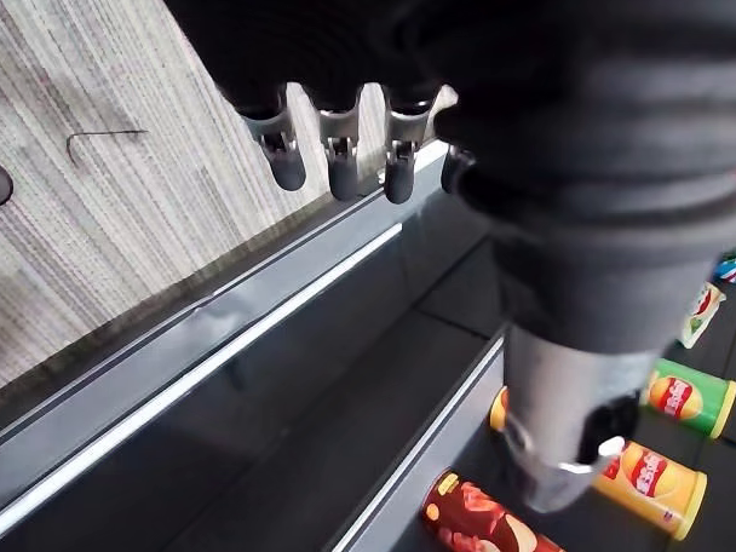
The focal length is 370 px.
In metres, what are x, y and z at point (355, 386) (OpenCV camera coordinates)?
(-0.023, 0.209, 0.692)

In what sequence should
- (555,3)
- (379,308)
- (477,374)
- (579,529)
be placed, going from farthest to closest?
1. (379,308)
2. (579,529)
3. (477,374)
4. (555,3)

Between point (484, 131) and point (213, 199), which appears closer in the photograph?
point (484, 131)

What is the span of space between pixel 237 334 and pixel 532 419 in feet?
1.810

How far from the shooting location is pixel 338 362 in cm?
71.3

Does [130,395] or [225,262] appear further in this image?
[225,262]

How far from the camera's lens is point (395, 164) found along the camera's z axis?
0.568 feet

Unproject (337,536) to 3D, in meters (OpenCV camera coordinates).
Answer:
(-0.023, 0.200, 0.280)

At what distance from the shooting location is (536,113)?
5.2cm

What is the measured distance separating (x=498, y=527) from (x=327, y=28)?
0.443 m

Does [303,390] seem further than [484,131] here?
Yes

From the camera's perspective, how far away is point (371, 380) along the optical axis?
0.692m

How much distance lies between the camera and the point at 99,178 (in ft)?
1.747

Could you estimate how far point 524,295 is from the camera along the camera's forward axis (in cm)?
7.2

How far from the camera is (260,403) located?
2.028ft

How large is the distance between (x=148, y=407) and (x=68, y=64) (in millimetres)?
452

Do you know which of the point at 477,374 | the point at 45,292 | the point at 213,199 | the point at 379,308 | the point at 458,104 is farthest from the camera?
the point at 379,308

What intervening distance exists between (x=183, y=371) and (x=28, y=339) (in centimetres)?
20.3

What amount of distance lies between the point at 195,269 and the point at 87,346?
0.613 feet

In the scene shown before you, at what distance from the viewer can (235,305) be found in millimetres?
573

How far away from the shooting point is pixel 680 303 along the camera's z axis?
0.206ft

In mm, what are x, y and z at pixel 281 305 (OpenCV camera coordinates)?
(-143, 49, 615)

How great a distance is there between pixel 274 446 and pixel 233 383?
0.159 m
